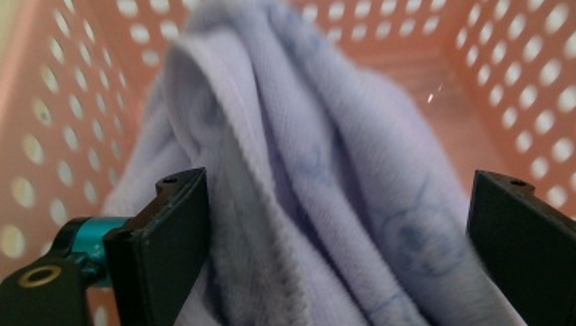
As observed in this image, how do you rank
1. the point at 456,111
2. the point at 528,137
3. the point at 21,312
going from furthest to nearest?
the point at 456,111 > the point at 528,137 > the point at 21,312

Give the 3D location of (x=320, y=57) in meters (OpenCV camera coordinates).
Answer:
(0.011, -0.036, 0.121)

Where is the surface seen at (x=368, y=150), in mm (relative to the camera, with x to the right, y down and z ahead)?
(24, -4, 102)

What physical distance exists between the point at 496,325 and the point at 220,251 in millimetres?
77

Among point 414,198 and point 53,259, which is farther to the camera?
point 414,198

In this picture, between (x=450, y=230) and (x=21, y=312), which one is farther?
(x=450, y=230)

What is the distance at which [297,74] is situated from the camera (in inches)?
4.80

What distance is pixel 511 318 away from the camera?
0.084m

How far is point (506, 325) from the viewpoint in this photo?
8.4 cm

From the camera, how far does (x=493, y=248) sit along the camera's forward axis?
86 millimetres

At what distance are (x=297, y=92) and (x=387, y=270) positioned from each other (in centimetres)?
6.2

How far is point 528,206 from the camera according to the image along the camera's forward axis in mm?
73

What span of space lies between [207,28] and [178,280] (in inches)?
4.10

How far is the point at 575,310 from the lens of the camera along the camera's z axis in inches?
2.37

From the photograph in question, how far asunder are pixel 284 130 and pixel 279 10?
2.12 inches

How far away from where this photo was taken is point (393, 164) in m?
0.099

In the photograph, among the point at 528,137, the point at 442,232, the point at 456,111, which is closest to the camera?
the point at 442,232

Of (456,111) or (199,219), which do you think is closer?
(199,219)

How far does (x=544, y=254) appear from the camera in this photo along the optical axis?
0.223 ft

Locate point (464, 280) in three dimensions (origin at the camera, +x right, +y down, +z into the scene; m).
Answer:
(0.047, 0.031, 0.088)

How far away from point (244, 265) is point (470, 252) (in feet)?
0.205

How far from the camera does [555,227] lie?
0.065 metres
